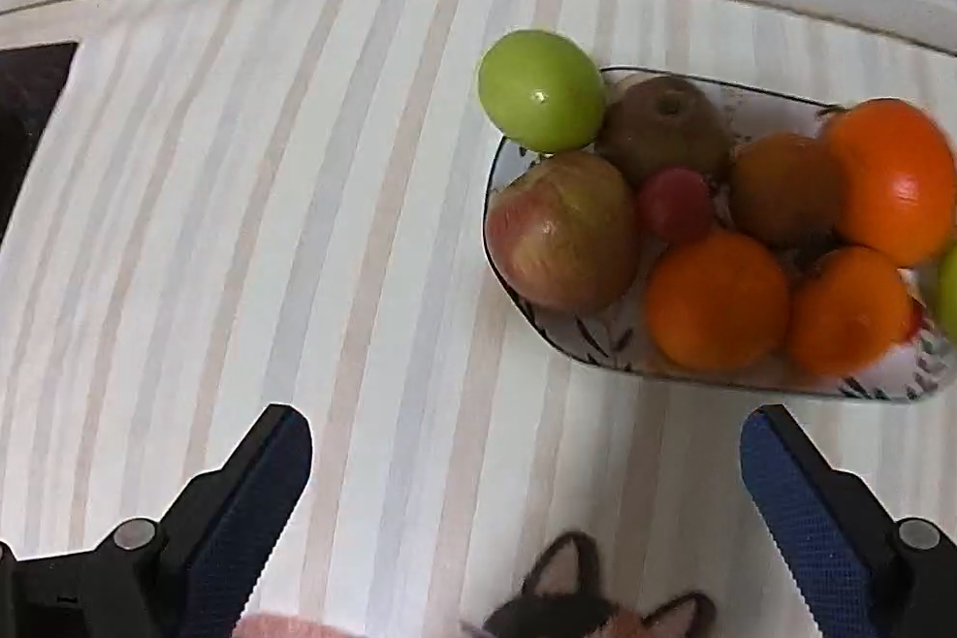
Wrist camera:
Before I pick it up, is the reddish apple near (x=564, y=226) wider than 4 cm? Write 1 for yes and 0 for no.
1
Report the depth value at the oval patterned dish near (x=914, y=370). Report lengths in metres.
0.246
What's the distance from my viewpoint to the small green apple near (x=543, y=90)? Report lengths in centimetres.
24.1
